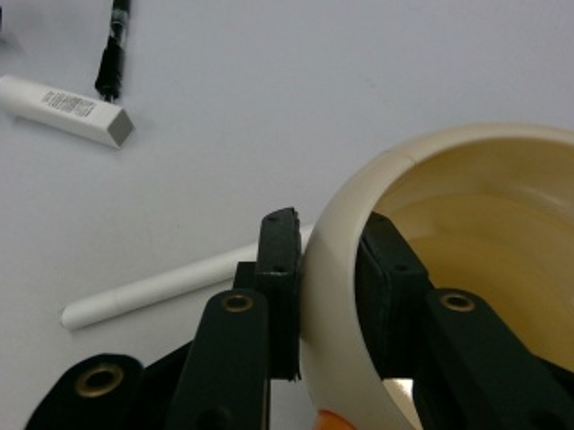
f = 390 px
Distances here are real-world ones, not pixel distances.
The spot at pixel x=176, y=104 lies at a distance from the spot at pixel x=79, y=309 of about 0.138 m.
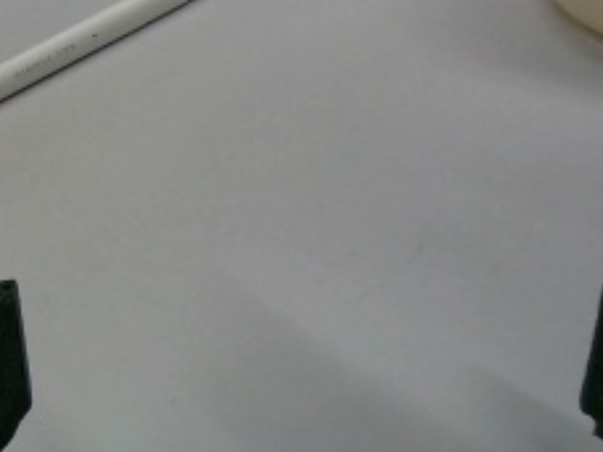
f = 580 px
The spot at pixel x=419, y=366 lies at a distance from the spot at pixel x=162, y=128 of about 0.125 m.
